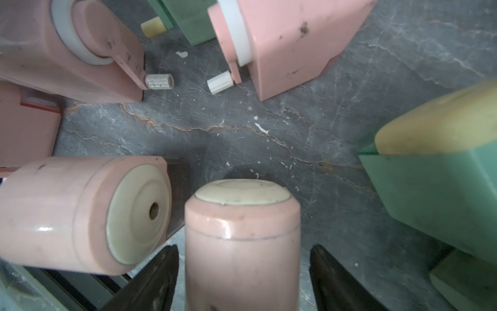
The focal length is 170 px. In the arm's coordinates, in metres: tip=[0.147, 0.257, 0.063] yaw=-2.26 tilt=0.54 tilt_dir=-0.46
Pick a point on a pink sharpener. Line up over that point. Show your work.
Pink sharpener: at (242, 223)
Where the gripper would land: (244, 253)
Offset right in the picture: about 0.004 m
Offset up in the picture: about 0.025 m
Picture right, in the arm's axes = (cos(yaw), sin(yaw)) = (cos(-2.26), sin(-2.26)) = (-0.636, -0.772)
Picture up, in the arm's axes = (-sin(yaw), cos(yaw)) = (0.772, -0.636)
Move = offset right * picture right + offset up * picture up = 0.004 * (-0.636, -0.772) + 0.025 * (0.772, -0.636) = (0.017, -0.019) m
Goal = tip + move = (0.147, 0.257) + (0.017, -0.019) = (0.164, 0.238) m
Length of the move = sqrt(0.017^2 + (-0.019)^2) = 0.025 m
Lined up to begin with (within 0.02 m)? 0.025 >= 0.02, so no
